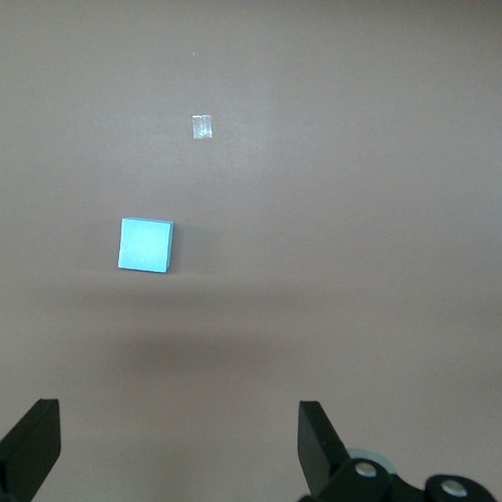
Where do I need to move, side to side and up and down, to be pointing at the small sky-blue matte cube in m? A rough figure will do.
0.06 m to the left / 0.05 m up.
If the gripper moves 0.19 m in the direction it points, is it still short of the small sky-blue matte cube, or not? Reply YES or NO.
YES.
